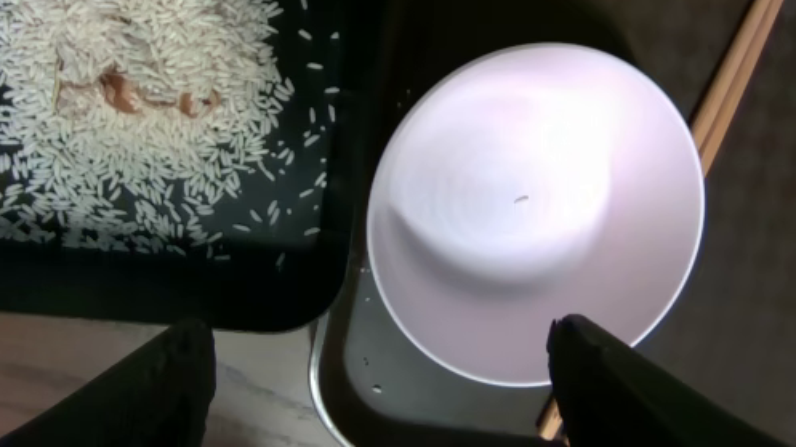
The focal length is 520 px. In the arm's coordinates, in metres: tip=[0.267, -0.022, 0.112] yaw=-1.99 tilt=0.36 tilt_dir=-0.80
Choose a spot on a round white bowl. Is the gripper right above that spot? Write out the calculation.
Round white bowl: at (537, 201)
Going straight down, the gripper lands at: (337, 212)
Gap right in the image ≈ 0.086 m
Gap up in the image ≈ 0.001 m
Image right, in the arm's axes = (cos(yaw), sin(yaw)) = (cos(-1.99), sin(-1.99)) = (-0.407, -0.913)
Image up, in the arm's axes = (-sin(yaw), cos(yaw)) = (0.913, -0.407)
Move = gap right × image right + gap up × image up = 0.086 × (-0.407, -0.913) + 0.001 × (0.913, -0.407) = (-0.034, -0.079) m
New position = tip + move = (0.267, -0.022) + (-0.034, -0.079) = (0.233, -0.101) m
Length of the move = √((-0.034)² + (-0.079)²) = 0.086 m
Lined up (within 0.02 m)? 0.086 ≥ 0.02, so no
